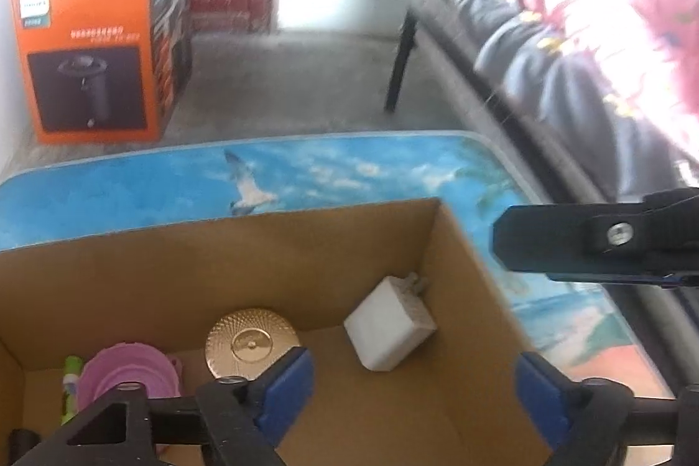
Prompt: Moving the white plug located at (390,320) so it sits at the cardboard box located at (104,56): farther from the camera, or closer to the camera?
Response: farther

Prompt: For grasp planning: is the width of the white plug located at (390,320) less than 100 mm? Answer yes or no.
Response: yes

Prompt: Should the cardboard box located at (104,56) be slid right or left to be centred horizontally, assuming the camera doesn't move?
Response: right

